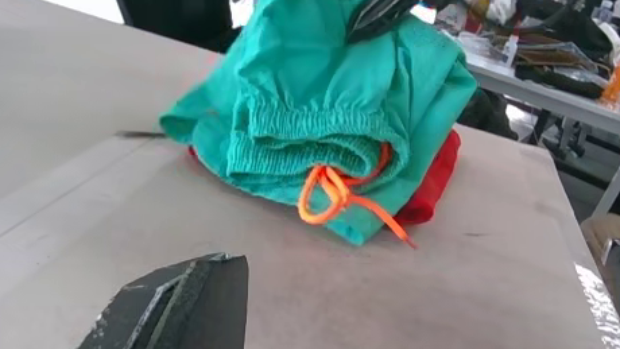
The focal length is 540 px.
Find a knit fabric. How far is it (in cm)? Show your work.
Position in the image: (294, 100)
Edges: (233, 43), (428, 168)
Size in the image = sqrt((428 - 233)^2 + (168 - 43)^2) = 232 px
Real size ≈ 14.8 cm
Depth = focal length * real size / size in the image = 540 * 14.8 / 232 = 34.4 cm
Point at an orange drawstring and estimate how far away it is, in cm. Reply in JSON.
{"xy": [326, 177], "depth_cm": 33.3}
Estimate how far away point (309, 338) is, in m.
0.26
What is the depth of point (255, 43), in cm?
31.1
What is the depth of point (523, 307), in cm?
33.5
